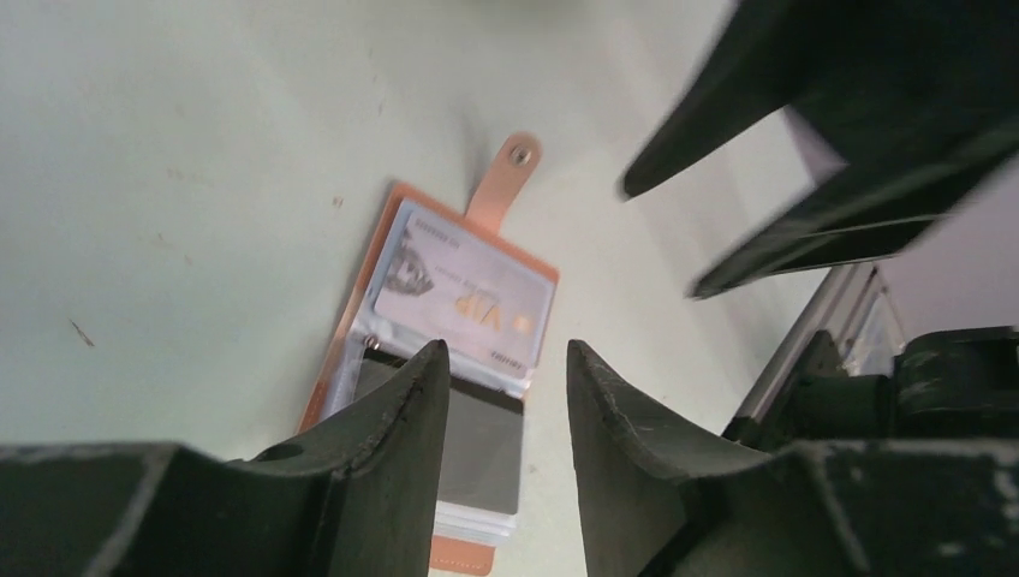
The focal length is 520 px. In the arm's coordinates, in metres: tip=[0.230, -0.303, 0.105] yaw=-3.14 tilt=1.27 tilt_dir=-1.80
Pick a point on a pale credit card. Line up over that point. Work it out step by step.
Pale credit card: at (462, 293)
Spot straight below the gripper: (374, 387)
Error right in the picture ~ 0.034 m
Error up in the picture ~ 0.046 m
Picture right, in the arm's axes = (cos(yaw), sin(yaw)) = (cos(-3.14), sin(-3.14)) = (-1.000, -0.002)
Picture up, in the arm's axes = (-sin(yaw), cos(yaw)) = (0.002, -1.000)
Move = error right * picture right + error up * picture up = 0.034 * (-1.000, -0.002) + 0.046 * (0.002, -1.000) = (-0.034, -0.046) m
Goal = tip + move = (0.230, -0.303) + (-0.034, -0.046) = (0.196, -0.349) m
Length of the move = sqrt((-0.034)**2 + (-0.046)**2) = 0.057 m
Lined up already (within 0.02 m)? 0.057 >= 0.02, so no
